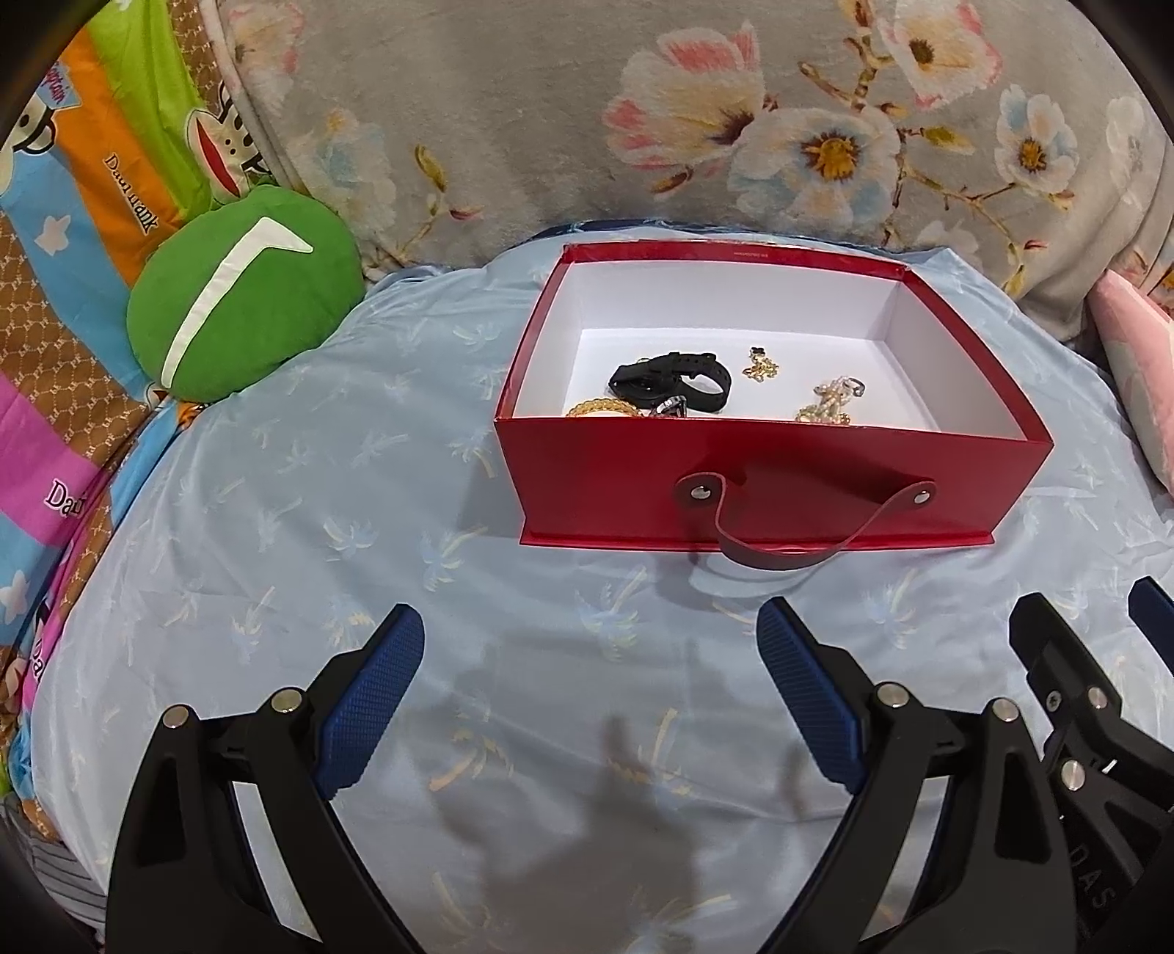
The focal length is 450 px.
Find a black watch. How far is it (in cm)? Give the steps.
Location: (646, 382)
Endpoints: (611, 378), (731, 384)
Apparent size = sqrt((731 - 611)**2 + (384 - 378)**2) = 120 px
True size ~ 9.1 cm
Distance from the camera = focal length * true size / apparent size = 450 * 9.1 / 120 = 34.1 cm
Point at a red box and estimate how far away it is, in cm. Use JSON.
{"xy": [943, 445], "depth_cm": 17.3}
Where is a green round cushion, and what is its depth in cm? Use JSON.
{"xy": [254, 282], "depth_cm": 42.9}
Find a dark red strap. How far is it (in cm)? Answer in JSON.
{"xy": [703, 488], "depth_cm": 21.5}
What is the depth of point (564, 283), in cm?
35.0
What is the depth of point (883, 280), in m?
0.331
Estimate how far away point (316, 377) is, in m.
0.438
